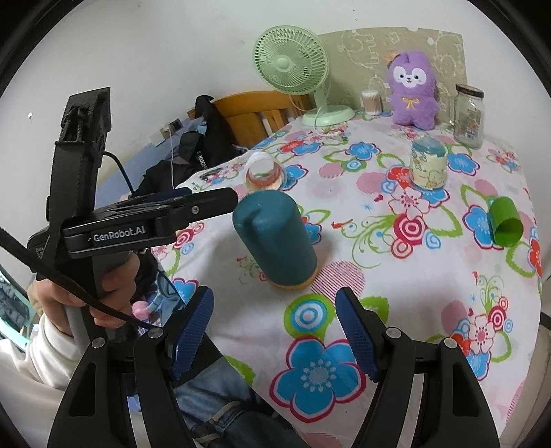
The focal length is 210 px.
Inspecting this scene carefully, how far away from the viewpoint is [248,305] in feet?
0.81

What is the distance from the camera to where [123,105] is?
0.96 meters

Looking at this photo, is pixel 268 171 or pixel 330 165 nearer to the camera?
pixel 330 165

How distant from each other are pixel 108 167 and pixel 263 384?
150.4 centimetres

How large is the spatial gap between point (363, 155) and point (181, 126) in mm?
1380

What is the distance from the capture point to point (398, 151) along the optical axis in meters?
0.36

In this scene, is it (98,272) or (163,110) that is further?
(163,110)

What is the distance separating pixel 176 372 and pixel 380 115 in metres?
0.71

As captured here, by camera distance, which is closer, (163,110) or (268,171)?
(268,171)

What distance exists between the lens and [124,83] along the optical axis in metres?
0.88

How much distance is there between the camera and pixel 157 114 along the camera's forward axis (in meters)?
1.14

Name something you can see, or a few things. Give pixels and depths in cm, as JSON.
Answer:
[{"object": "teal cup", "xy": [275, 237], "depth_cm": 17.7}]

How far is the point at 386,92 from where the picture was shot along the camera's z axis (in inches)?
18.49

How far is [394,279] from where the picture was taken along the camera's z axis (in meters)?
0.20

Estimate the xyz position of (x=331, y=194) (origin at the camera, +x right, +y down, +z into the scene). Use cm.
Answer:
(9.4, -6.7, 33.3)

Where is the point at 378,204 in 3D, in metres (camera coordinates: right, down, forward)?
(0.154, -0.045, 0.283)

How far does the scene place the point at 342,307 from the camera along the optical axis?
0.340 feet

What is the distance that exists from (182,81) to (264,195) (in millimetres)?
1436
